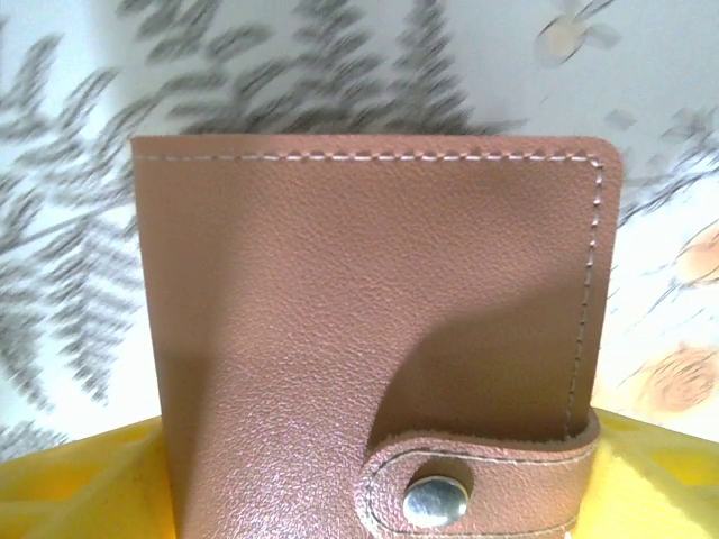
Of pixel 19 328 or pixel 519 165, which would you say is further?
pixel 19 328

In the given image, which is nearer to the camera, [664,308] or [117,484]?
[117,484]

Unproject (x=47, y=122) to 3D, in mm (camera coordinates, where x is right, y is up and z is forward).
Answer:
(-57, 27, 78)

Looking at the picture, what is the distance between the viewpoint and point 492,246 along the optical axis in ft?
0.210

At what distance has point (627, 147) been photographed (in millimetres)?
93

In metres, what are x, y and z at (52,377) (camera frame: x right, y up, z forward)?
(-0.069, -0.024, 0.096)

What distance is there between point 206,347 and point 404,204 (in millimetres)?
38

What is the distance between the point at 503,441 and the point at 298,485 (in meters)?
0.035

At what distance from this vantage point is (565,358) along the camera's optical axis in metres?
0.070

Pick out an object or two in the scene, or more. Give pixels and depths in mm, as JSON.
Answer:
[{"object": "metal snap", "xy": [437, 501], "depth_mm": 70}, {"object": "card holder", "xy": [371, 316], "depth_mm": 66}, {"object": "strap", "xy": [494, 465], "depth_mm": 70}]

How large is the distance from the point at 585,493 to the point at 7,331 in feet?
0.390

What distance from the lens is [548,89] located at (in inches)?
3.42

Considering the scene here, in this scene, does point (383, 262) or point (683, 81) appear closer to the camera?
point (383, 262)

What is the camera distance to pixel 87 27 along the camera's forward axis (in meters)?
0.074

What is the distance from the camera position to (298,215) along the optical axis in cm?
6.3

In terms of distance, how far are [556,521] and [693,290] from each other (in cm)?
7.2

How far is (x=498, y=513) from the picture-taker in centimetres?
7.3

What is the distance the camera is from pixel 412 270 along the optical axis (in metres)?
0.065
